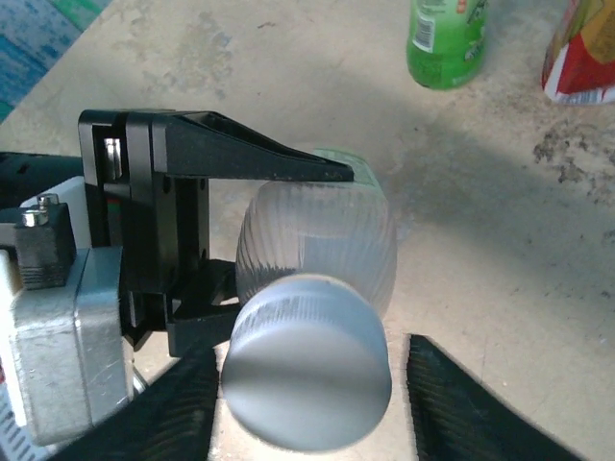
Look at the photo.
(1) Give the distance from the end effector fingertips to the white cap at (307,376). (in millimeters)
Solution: about 12 mm
